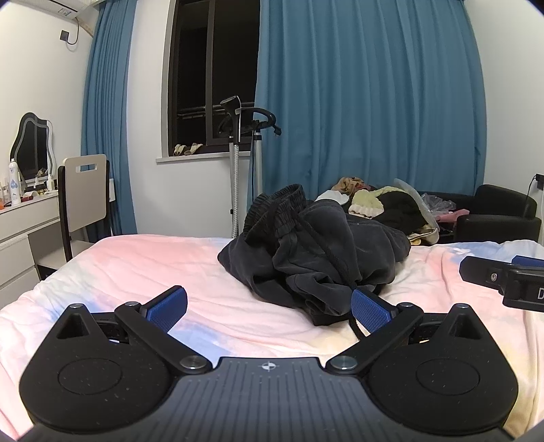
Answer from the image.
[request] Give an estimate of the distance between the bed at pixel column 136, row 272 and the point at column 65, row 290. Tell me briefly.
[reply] ~17.3 centimeters
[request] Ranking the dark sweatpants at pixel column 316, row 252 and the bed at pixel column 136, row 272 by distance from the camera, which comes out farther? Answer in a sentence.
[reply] It's the bed.
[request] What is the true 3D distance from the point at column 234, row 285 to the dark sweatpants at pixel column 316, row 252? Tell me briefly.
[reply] About 16.7 centimeters apart.
